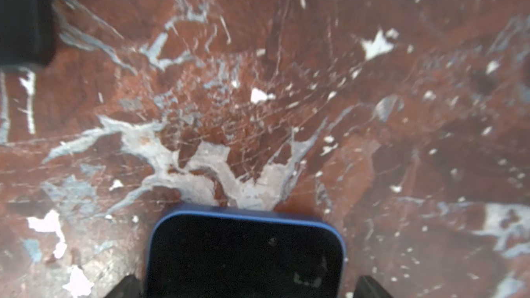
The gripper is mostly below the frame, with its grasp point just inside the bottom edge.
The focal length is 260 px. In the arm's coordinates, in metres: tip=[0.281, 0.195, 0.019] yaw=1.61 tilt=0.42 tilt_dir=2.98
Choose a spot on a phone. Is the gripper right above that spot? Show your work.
Phone: pixel (240, 290)
Where the gripper would land: (247, 286)
Offset right in the picture ≈ -0.002 m
Offset up in the picture ≈ -0.002 m
Picture right, in the arm's axes = (cos(yaw), sin(yaw)) = (cos(1.61), sin(1.61)) = (-0.039, 0.999)
Picture up, in the arm's axes = (-sin(yaw), cos(yaw)) = (-0.999, -0.039)
Move = offset right × picture right + offset up × picture up = -0.002 × (-0.039, 0.999) + (-0.002) × (-0.999, -0.039) = (0.002, -0.002) m
Goal = tip + move = (0.281, 0.195) + (0.002, -0.002) = (0.283, 0.193) m
Length of the move = √(0.002² + (-0.002)²) = 0.003 m
Lined up (within 0.02 m)? 0.003 < 0.02, so yes
